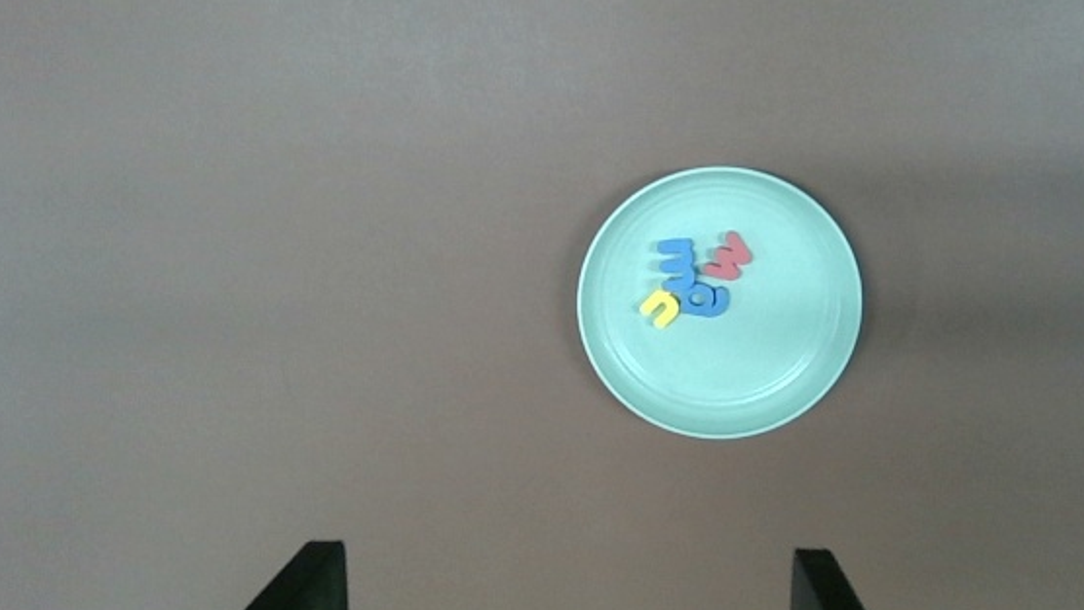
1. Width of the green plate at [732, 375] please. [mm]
Looks like 198 millimeters.
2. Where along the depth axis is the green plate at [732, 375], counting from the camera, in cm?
Somewhere near 56 centimeters.
